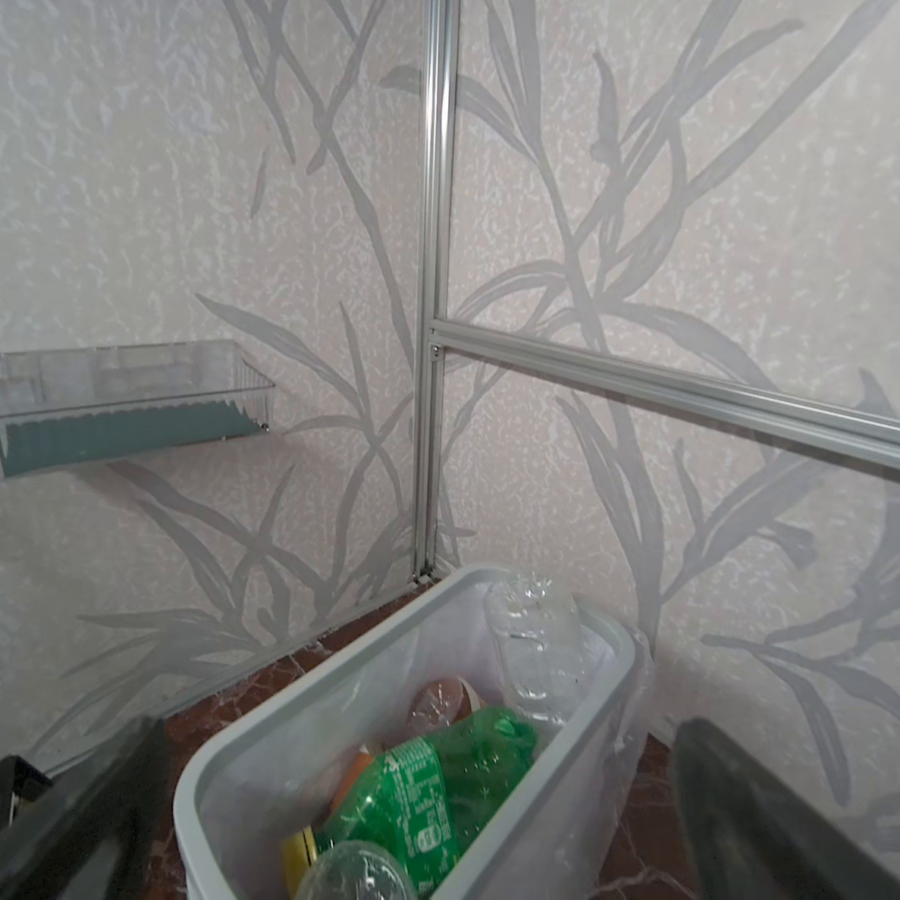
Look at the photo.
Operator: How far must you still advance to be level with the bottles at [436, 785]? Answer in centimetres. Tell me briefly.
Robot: Approximately 12 centimeters.
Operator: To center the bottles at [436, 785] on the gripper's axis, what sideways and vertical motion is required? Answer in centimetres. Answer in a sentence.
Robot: Move 2 centimeters to the right and 21 centimeters down to align with the bottles at [436, 785].
